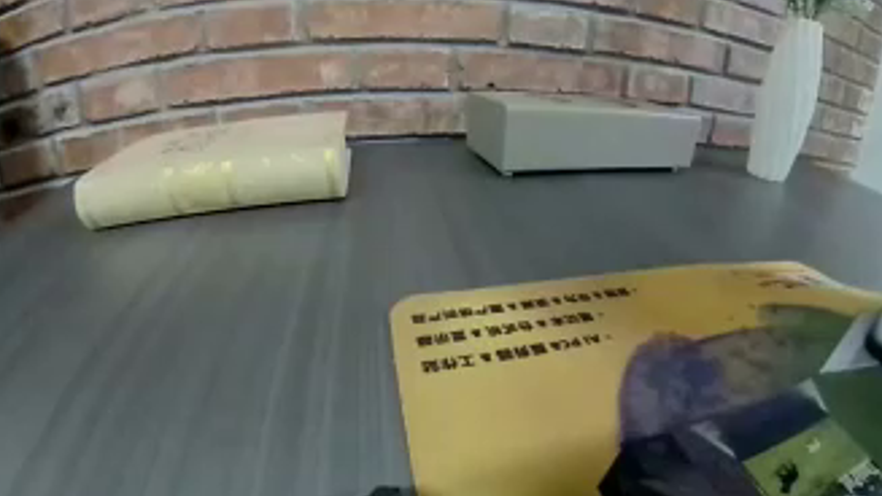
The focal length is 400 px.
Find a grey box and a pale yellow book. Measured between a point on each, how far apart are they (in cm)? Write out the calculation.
Grey box: pixel (516, 130), depth ≈ 35.4 cm
Pale yellow book: pixel (276, 160), depth ≈ 27.8 cm
Gap in the image plane ≈ 19.0 cm
Depth gap = 35.4 - 27.8 = 7.6 cm
Total distance = √(gap in the image plane² + depth gap²) = √(19.0² + 7.6²) = 20.5 cm
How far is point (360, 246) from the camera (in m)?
0.245
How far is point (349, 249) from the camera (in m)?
0.242
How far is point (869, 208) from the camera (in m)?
0.434
